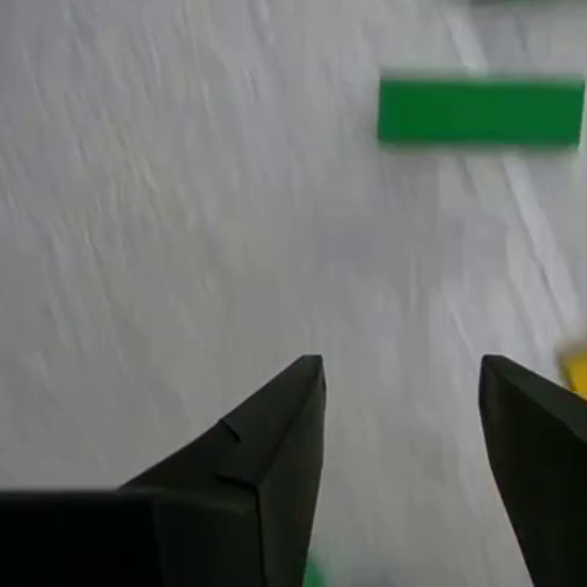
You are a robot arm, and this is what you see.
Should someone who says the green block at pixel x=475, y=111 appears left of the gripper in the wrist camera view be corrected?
yes
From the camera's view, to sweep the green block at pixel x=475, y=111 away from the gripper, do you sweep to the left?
no
